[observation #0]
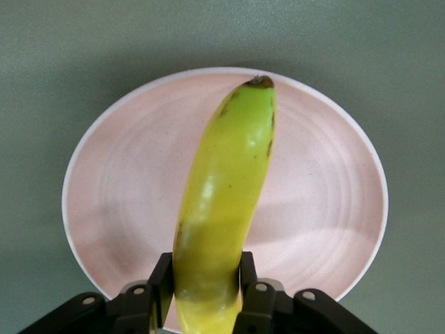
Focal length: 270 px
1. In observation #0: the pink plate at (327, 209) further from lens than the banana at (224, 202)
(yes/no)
Yes.
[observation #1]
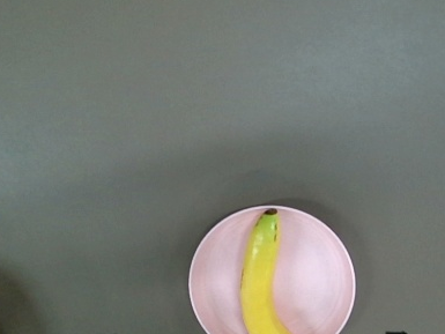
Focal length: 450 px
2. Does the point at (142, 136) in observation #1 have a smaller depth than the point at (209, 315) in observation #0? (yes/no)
No.
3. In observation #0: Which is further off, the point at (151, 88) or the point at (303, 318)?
The point at (151, 88).
